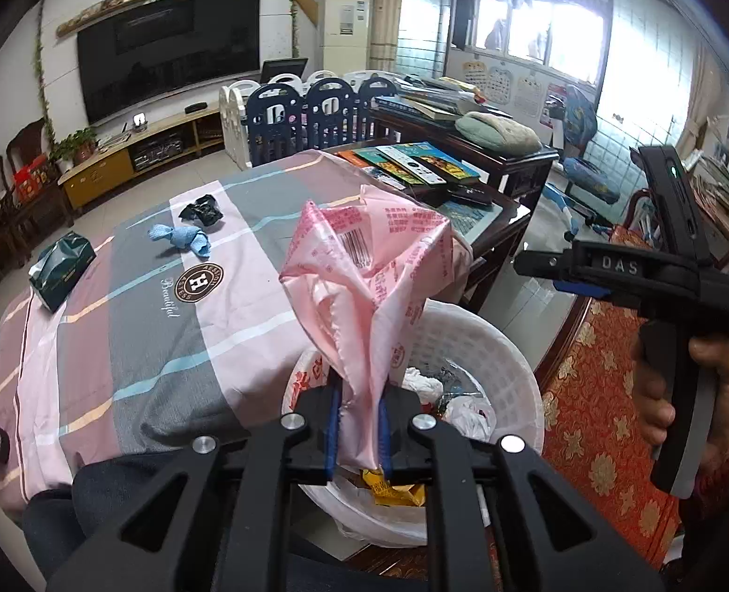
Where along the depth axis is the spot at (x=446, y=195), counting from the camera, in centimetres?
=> It's about 58.0 cm away.
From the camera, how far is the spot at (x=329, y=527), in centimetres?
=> About 48.1 cm.
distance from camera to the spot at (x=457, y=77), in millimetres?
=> The camera is 2905 mm from the spot at (x=457, y=77).
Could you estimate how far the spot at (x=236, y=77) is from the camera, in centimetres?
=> That's 189.5 cm.
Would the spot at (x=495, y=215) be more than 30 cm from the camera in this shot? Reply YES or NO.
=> YES.
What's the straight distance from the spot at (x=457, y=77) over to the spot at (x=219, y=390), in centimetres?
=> It comes to 425.9 cm.
